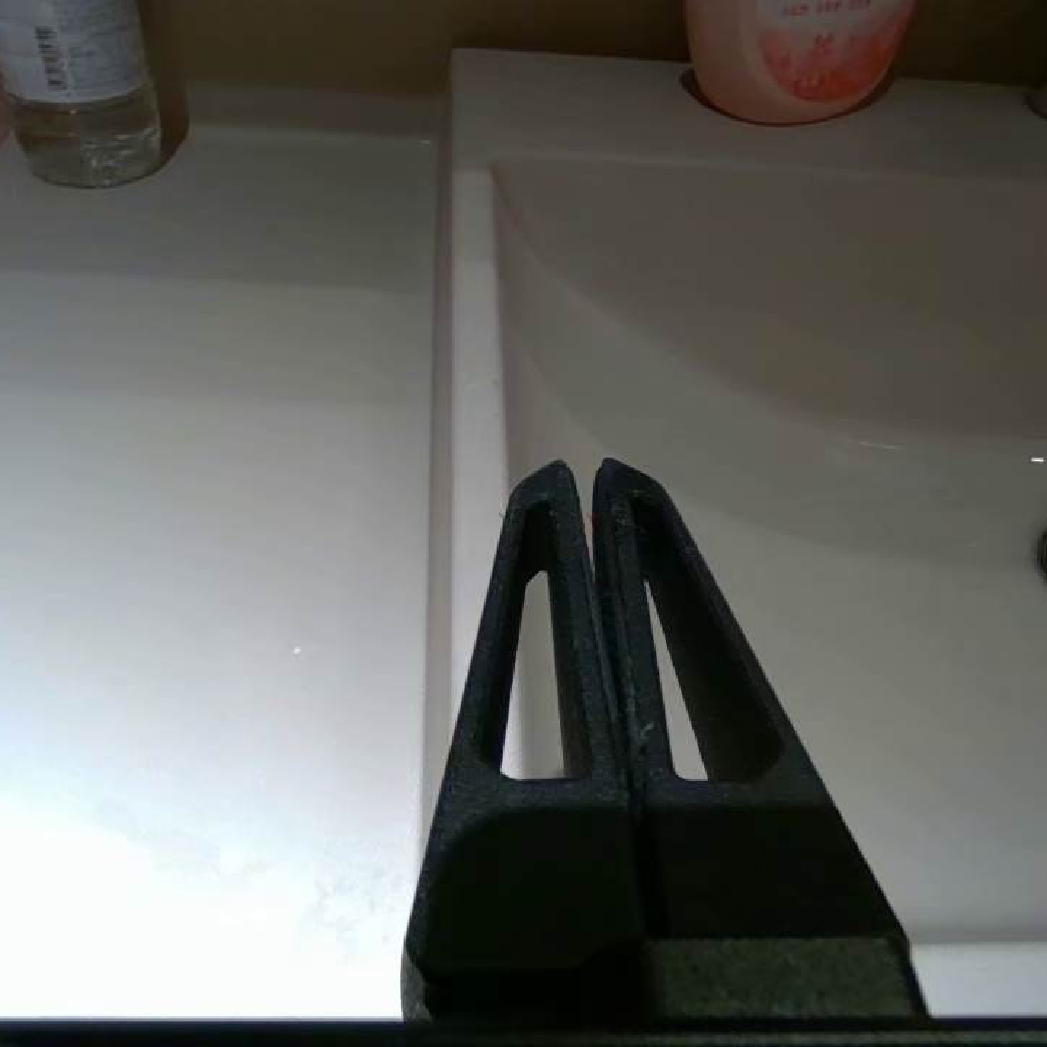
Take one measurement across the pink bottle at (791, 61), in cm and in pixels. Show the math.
Real size ≈ 9.2 cm
Edges: (692, 61), (890, 61)
Size in the image = 890 - 692 = 198 px
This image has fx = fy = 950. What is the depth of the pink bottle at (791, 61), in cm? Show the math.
Depth = focal length * real size / size in the image = 950 * 9.2 / 198 = 44.1 cm
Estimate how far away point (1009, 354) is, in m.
0.450
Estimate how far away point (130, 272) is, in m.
0.415
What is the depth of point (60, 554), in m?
0.311
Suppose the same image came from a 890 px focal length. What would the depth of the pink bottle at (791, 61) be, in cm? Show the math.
Depth = focal length * real size / size in the image = 890 * 9.2 / 198 = 41.4 cm
